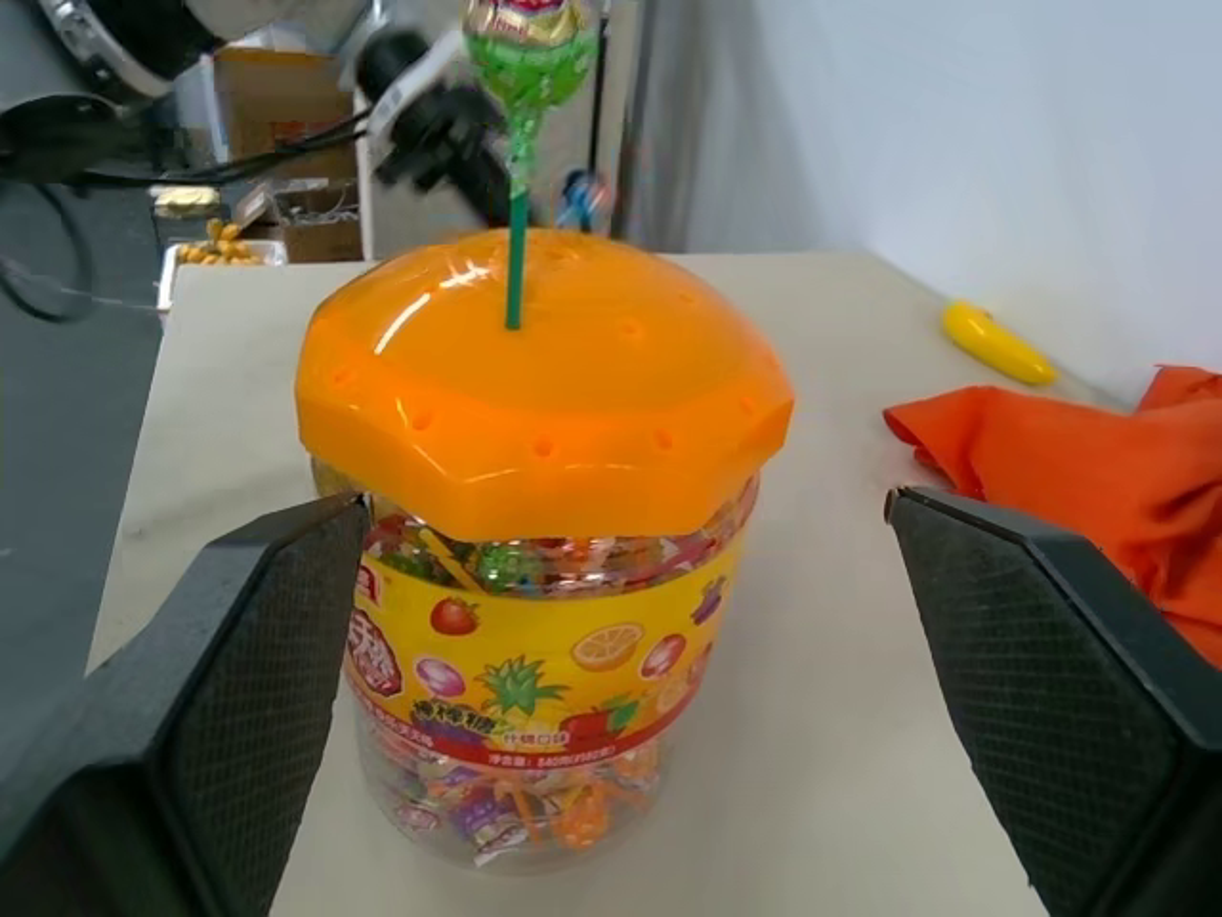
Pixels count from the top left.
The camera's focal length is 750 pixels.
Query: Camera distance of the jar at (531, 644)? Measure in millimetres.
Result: Depth: 199 millimetres.
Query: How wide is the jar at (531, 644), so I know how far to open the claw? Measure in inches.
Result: 4.9 inches wide.
